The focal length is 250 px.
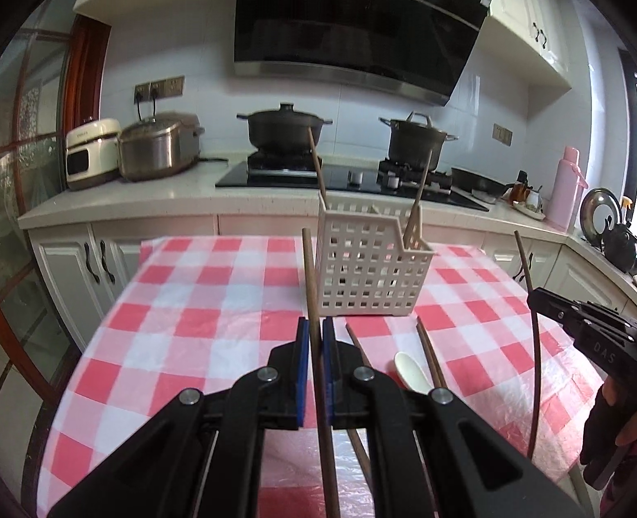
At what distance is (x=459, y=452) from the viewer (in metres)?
0.04

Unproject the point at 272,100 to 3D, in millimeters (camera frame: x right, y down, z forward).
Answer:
(-185, -653, 880)

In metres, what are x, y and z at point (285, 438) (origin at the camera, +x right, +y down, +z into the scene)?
(-0.028, 0.158, 0.181)

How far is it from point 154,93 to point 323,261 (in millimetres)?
1125

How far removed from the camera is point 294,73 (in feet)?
2.55

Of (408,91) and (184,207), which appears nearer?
(184,207)

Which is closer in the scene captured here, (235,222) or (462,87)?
(235,222)

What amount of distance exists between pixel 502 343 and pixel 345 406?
1.211ft

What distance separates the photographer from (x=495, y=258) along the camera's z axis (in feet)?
2.30

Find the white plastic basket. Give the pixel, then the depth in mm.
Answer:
(370, 272), 305 mm

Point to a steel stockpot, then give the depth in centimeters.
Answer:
[417, 141], 70.9 centimeters

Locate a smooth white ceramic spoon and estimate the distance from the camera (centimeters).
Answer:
(411,373), 24.0 centimeters

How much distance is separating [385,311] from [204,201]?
402mm

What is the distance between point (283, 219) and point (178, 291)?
0.874ft

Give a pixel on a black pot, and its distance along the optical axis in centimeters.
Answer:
(284, 129), 62.8 centimeters

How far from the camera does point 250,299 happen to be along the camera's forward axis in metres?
0.35

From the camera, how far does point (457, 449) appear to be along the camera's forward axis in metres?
0.04

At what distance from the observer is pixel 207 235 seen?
527mm

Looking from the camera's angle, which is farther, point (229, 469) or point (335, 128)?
point (335, 128)

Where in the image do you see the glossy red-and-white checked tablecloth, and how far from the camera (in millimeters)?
(186,305), 322 millimeters

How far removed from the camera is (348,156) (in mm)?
1044

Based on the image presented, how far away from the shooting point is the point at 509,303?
0.39 meters
